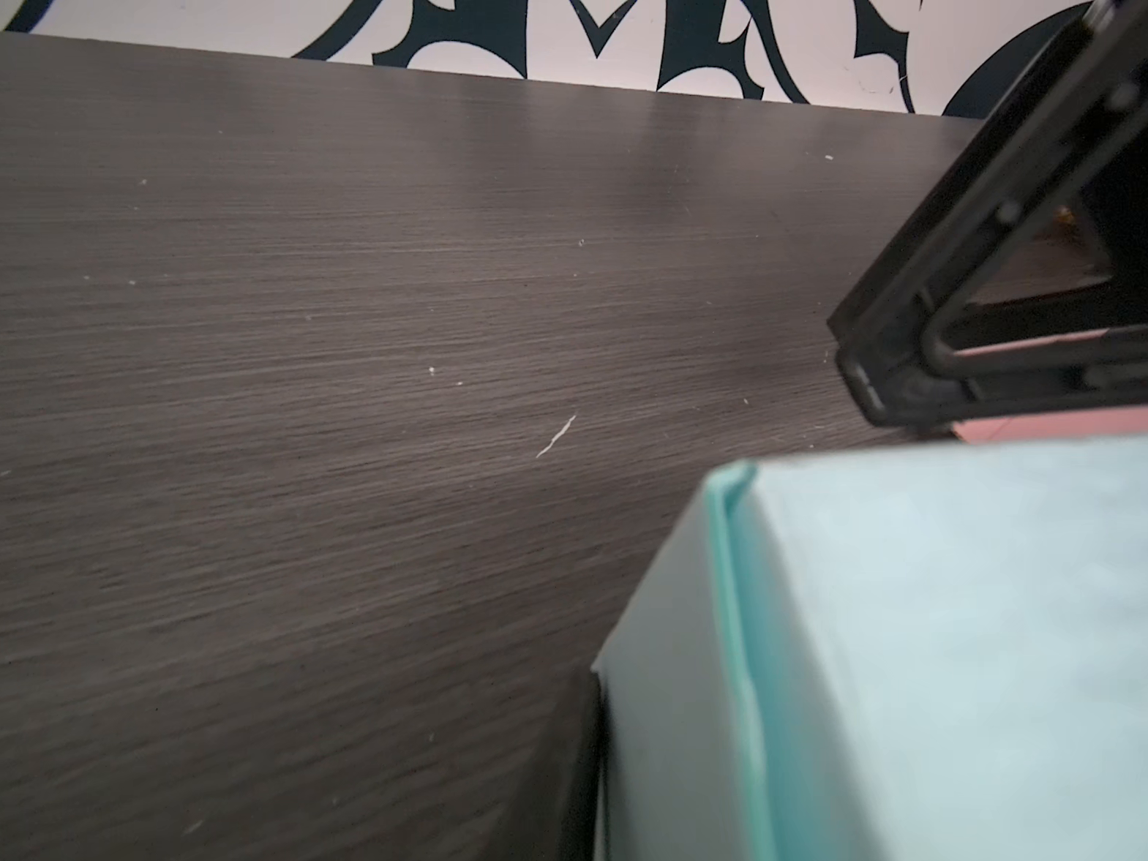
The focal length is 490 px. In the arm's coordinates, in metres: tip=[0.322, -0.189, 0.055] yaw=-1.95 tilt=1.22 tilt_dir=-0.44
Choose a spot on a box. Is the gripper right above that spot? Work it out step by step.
Box: at (1026, 646)
Where the gripper would land: (639, 702)
Gap right in the image ≈ 0.025 m
Gap up in the image ≈ -0.012 m (as if seen from straight overhead; perspective puts the point's pixel above the landing spot)
Image right, in the arm's axes = (cos(yaw), sin(yaw)) = (cos(-1.95), sin(-1.95)) = (-0.370, -0.929)
Image up, in the arm's axes = (-sin(yaw), cos(yaw)) = (0.929, -0.370)
Move = gap right × image right + gap up × image up = 0.025 × (-0.370, -0.929) + (-0.012) × (0.929, -0.370) = (-0.020, -0.019) m
Target = tip + move = (0.322, -0.189) + (-0.020, -0.019) = (0.302, -0.208) m
Length of the move = √((-0.020)² + (-0.019)²) = 0.028 m
Lined up (within 0.02 m)? 0.028 ≥ 0.02, so no
